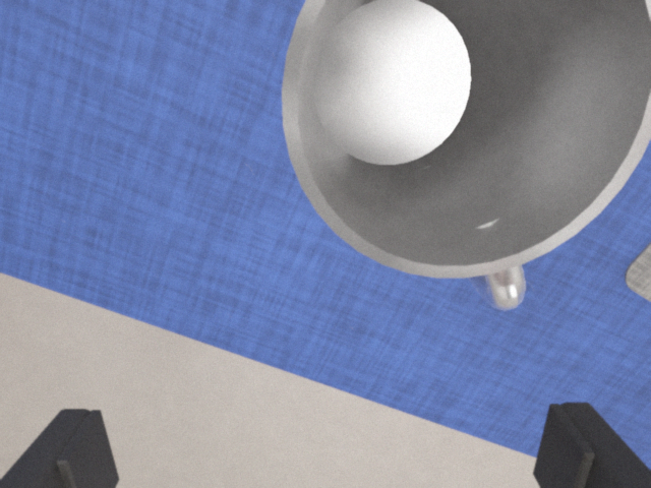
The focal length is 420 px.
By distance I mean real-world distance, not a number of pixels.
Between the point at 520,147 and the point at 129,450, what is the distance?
4.560 feet

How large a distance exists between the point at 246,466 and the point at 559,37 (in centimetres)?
135.3

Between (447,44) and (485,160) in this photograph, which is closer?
(485,160)

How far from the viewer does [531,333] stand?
0.770 feet

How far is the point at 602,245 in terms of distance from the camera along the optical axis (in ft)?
0.703

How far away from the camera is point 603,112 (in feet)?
0.308

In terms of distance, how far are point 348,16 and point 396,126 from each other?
0.160 ft

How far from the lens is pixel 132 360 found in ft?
3.563

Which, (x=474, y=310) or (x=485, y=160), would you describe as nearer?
(x=485, y=160)

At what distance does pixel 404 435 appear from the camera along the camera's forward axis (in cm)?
118.2

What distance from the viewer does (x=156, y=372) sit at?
43.33 inches

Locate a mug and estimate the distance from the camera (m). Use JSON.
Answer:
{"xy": [466, 126], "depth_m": 0.176}

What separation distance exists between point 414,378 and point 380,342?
0.108ft

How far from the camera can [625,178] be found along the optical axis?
8.7cm

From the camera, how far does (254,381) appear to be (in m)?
1.111

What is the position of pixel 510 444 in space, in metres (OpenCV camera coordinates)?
(0.116, 0.127, 0.266)

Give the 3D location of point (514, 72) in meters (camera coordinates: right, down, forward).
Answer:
(0.061, -0.056, 0.137)

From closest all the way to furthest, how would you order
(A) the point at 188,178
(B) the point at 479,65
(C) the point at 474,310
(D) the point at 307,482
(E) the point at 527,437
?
(B) the point at 479,65, (A) the point at 188,178, (C) the point at 474,310, (E) the point at 527,437, (D) the point at 307,482
